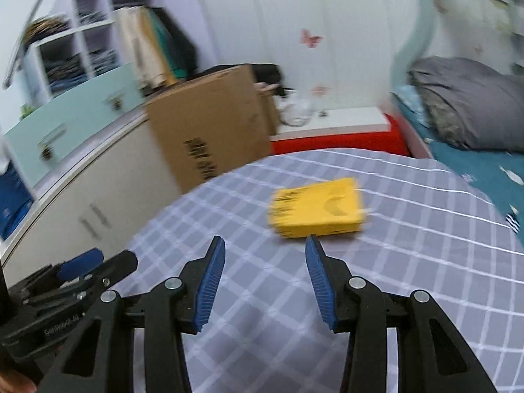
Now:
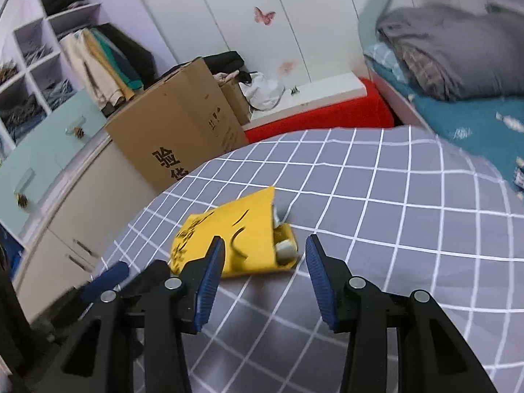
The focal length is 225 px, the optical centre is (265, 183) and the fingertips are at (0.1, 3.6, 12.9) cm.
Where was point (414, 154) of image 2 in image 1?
[431, 179]
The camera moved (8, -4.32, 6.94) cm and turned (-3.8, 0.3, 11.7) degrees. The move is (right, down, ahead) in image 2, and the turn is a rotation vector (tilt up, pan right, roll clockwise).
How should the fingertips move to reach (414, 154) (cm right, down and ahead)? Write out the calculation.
In image 1: (431, 179)
Lens distortion: too large to triangulate
Estimated depth ≈ 18.2 cm
Right of the camera ≈ 14.5 cm
Down from the camera ≈ -2.8 cm
Offset = (right, down, depth) - fingertips = (14.5, -2.8, 18.2) - (0.1, 3.6, 12.9) = (14.4, -6.4, 5.3) cm
Between the fingers? no
